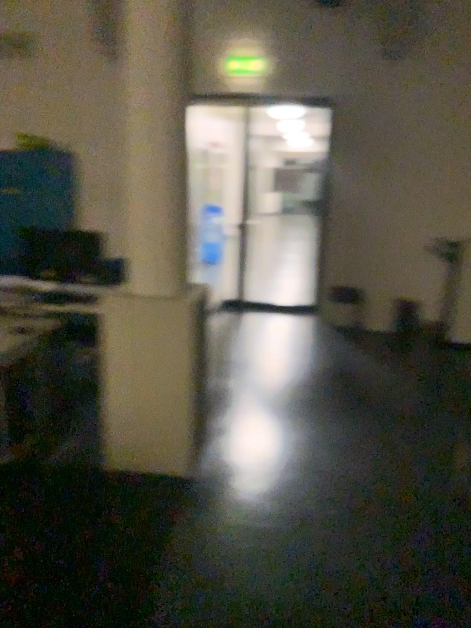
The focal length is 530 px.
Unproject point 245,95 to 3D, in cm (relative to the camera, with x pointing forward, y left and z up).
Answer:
(254, -5, 101)

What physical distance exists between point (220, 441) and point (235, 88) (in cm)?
192

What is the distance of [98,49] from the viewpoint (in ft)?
7.92

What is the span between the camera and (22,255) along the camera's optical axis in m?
3.01

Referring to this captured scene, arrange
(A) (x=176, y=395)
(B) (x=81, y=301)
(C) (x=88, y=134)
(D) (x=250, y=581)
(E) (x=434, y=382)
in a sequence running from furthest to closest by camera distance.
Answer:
(E) (x=434, y=382) > (B) (x=81, y=301) > (A) (x=176, y=395) > (C) (x=88, y=134) > (D) (x=250, y=581)

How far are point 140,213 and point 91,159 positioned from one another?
0.34 meters

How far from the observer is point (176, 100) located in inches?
99.0

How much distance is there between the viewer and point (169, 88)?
249 centimetres

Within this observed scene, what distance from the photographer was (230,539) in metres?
2.32

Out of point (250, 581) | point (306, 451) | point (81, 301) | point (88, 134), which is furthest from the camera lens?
point (81, 301)

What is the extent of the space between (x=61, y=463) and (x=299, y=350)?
8.40 feet

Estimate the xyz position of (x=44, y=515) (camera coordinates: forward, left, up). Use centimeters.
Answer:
(247, 89, -97)

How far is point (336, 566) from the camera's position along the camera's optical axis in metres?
2.18

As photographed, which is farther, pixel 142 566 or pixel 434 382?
pixel 434 382

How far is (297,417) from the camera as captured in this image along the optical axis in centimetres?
353

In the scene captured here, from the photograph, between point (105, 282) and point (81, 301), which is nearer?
point (105, 282)

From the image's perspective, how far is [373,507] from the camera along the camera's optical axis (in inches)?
102

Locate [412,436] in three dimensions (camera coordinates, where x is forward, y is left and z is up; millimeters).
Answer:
(3307, -1104, -806)

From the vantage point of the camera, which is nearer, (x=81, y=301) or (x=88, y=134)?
(x=88, y=134)

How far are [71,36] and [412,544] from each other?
2714 mm

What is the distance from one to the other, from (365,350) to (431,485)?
2.20 m

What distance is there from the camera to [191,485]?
2.72m

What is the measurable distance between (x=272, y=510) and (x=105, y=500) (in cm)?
81
